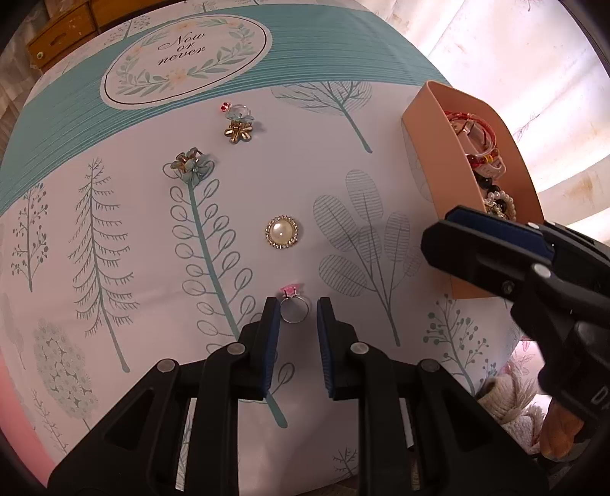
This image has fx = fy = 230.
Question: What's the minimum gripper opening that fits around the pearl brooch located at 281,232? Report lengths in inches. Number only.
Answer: 0.8

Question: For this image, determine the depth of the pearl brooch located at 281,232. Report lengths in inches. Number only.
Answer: 5.6

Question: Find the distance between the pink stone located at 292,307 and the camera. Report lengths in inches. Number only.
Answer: 5.3

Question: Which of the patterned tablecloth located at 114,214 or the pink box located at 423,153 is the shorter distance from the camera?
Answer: patterned tablecloth

